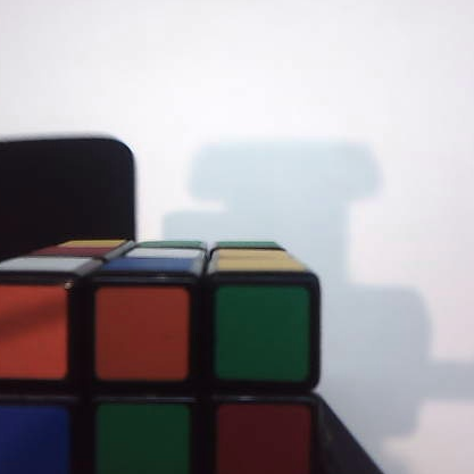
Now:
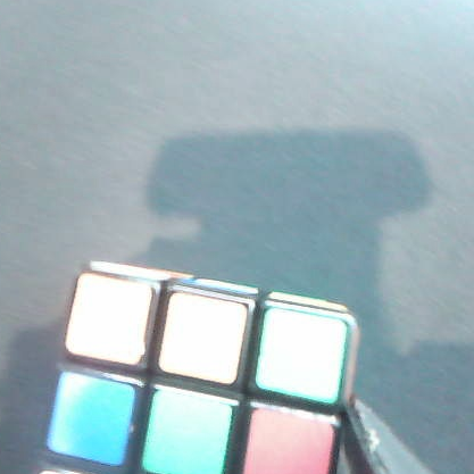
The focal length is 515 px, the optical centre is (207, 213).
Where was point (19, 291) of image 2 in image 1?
out of view
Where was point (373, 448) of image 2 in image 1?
on the gripper
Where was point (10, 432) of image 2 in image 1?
out of view
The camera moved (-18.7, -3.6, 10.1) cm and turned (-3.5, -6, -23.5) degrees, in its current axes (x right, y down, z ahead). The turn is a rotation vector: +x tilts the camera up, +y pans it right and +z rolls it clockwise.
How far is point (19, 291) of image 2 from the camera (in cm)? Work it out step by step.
Match in image 1: out of view, so can't triangulate
Depth by eye ≈ 16.7 cm
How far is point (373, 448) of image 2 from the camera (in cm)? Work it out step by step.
Match in image 1: it moves with the camera, so can't triangulate
Depth by eye ≈ 8.2 cm
